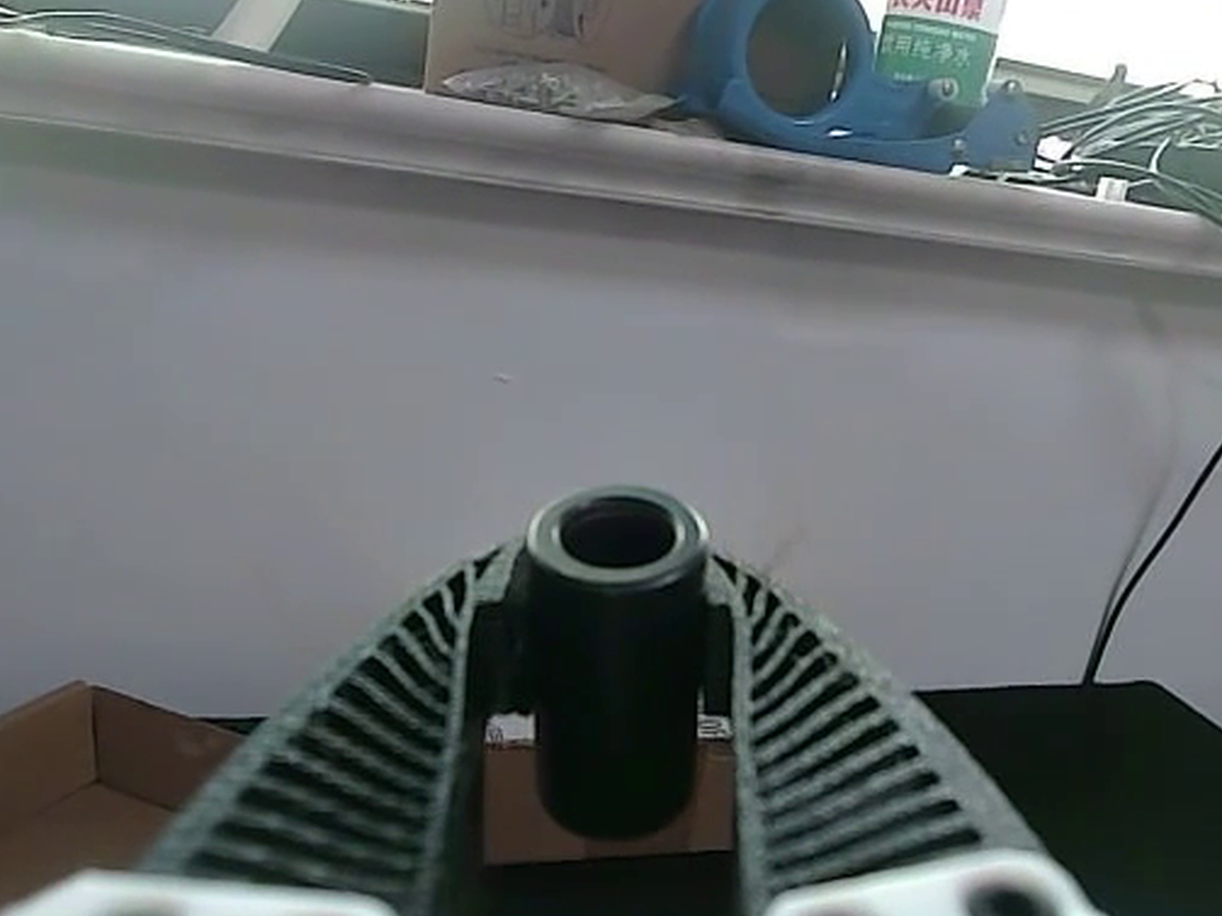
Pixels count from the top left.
**Question:** need width of the held sleeve located at (611, 674)
A rough figure will do.
**Answer:** 0.02 meters

**Question:** The held sleeve located at (611, 674): how long? A rough figure will do.
**Answer:** 0.04 meters

**Question:** How far does the camera sit from the held sleeve located at (611, 674)? A rough figure will do.
**Answer:** 0.12 meters

